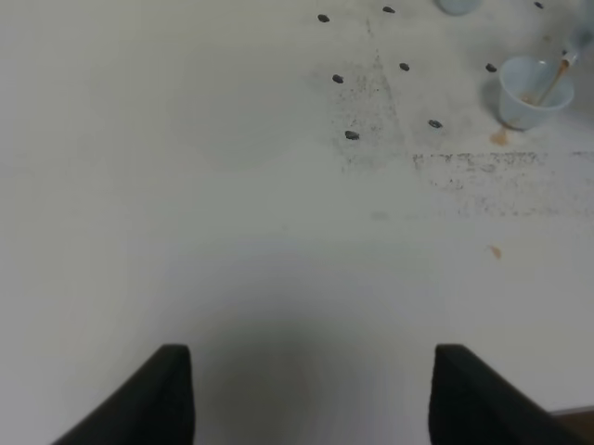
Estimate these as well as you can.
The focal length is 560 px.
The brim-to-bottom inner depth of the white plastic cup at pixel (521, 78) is 0.9 inches.
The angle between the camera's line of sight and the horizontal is 56 deg.
